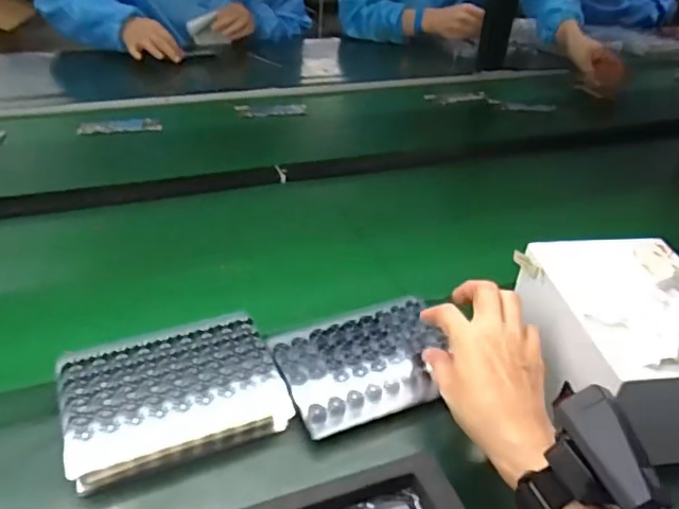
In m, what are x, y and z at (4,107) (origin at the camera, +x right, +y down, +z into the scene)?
(-0.539, -0.237, 0.954)

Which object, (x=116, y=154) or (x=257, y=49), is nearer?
(x=116, y=154)

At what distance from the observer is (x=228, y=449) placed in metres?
0.46

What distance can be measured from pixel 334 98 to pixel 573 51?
1.593ft

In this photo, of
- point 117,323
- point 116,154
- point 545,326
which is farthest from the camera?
point 116,154

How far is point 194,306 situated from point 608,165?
794 mm

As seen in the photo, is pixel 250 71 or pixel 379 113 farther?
pixel 250 71

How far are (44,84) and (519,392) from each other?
4.371ft

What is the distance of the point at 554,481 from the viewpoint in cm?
33.8

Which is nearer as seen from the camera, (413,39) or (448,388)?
(448,388)

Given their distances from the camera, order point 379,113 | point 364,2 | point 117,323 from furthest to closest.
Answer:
point 364,2 → point 379,113 → point 117,323

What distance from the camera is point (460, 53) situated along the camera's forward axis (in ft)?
4.35

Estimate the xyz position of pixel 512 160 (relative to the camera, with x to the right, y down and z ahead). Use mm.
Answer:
(317, -171, 1080)

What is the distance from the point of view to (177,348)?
46.7 cm

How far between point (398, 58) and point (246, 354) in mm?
1125

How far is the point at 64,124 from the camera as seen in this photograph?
2.968 feet

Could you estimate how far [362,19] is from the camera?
4.598ft

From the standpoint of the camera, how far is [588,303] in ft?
1.44

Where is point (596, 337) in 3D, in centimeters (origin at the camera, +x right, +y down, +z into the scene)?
(18.1, 5.9, 41.6)

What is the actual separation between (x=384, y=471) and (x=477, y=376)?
89 mm

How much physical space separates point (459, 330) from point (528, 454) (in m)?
0.10

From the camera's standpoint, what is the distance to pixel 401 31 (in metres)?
1.41

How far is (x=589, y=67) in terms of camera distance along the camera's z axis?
1.17 metres
